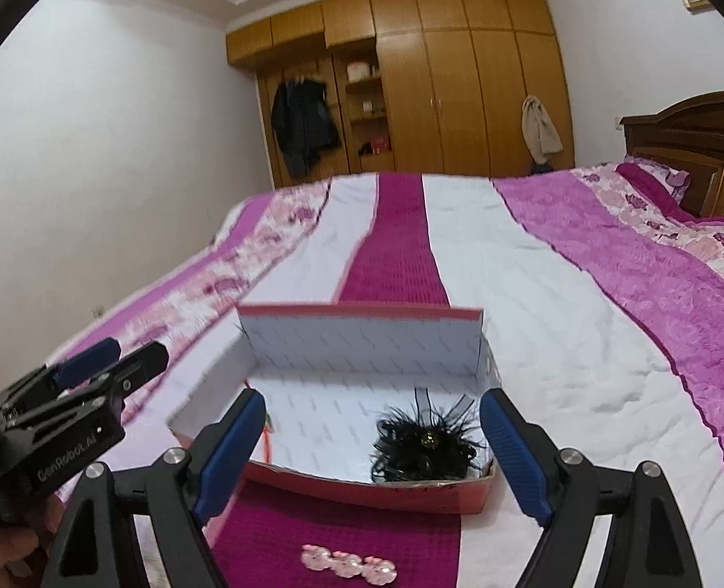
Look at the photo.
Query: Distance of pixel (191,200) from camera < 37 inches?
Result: No.
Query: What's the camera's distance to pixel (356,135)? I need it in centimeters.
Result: The depth is 277.6 centimeters.
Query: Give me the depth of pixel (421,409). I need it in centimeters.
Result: Its depth is about 27.4 centimeters.
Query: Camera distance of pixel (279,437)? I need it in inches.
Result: It's roughly 10.3 inches from the lens.
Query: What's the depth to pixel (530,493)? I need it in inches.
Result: Close to 2.4 inches.
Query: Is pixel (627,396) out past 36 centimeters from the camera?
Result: No.
